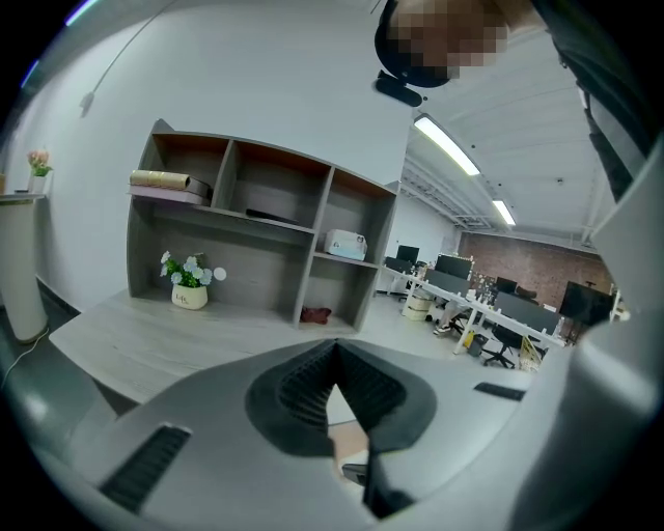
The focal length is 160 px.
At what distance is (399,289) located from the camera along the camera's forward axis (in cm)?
390.8

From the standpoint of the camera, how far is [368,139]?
21.19 inches

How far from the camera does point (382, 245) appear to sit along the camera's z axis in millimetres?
547

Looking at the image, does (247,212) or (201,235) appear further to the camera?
(201,235)

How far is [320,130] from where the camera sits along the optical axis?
47.5 cm

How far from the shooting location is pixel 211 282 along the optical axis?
19.16 inches

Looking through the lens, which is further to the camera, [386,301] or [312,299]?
[386,301]

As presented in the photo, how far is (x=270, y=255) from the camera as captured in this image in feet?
1.753

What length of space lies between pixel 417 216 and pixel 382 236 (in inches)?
155.02

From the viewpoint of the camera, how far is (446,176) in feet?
7.778

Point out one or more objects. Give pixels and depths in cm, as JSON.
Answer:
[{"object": "flower pot", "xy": [189, 295], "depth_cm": 39.1}, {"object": "white box", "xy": [346, 247], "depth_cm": 51.7}]

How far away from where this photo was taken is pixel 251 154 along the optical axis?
0.396 metres

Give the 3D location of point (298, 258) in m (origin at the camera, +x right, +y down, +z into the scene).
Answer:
(-0.127, -0.022, 0.566)

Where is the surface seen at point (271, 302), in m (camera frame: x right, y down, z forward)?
(-0.236, 0.145, 0.569)

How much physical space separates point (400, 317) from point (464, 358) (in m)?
1.224

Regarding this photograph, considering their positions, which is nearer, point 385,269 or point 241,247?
point 241,247

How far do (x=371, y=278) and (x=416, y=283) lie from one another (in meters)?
2.466

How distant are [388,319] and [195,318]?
2551 mm
